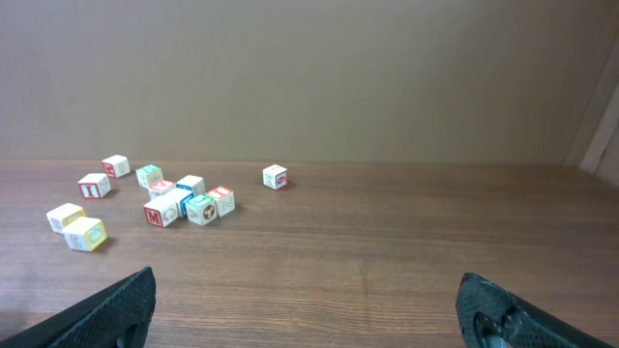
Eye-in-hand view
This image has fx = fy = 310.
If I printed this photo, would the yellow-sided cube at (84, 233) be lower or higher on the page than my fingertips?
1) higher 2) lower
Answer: 1) higher
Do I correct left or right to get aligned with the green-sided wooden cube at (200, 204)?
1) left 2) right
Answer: 1) left
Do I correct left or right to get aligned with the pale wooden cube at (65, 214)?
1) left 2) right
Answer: 1) left
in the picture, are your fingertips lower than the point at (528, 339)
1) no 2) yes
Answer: 1) no
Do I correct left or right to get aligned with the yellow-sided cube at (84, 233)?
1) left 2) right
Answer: 1) left
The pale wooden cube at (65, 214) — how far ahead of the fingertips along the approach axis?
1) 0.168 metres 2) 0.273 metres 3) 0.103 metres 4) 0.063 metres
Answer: 2) 0.273 metres
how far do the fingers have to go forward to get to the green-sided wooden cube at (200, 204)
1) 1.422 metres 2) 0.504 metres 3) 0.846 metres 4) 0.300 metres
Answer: 4) 0.300 metres
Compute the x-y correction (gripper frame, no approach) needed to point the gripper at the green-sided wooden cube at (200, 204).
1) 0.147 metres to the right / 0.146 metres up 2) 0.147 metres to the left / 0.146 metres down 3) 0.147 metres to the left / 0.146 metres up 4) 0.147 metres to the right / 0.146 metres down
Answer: 2) 0.147 metres to the left / 0.146 metres down
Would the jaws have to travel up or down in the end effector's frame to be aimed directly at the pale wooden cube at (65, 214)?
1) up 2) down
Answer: 2) down
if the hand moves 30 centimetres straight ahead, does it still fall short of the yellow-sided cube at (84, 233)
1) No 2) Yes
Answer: 1) No
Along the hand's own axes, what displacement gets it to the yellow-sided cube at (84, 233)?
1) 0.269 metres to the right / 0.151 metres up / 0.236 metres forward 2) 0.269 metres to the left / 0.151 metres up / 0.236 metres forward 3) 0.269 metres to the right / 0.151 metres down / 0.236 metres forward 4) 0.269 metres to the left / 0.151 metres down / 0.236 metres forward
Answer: 4) 0.269 metres to the left / 0.151 metres down / 0.236 metres forward
